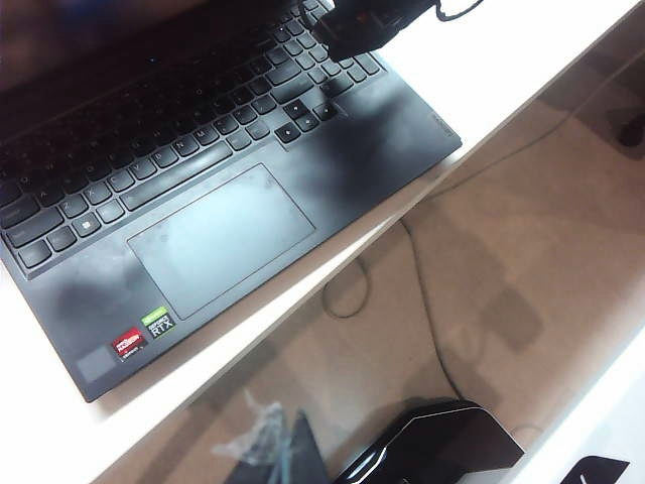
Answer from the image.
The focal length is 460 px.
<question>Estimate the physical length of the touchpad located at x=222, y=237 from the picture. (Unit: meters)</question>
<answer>0.117 m</answer>
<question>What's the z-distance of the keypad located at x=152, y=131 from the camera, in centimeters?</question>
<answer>37.9 cm</answer>
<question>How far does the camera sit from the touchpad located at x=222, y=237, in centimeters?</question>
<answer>35.0 cm</answer>
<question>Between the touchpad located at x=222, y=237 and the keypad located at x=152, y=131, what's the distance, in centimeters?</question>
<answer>11.2 cm</answer>
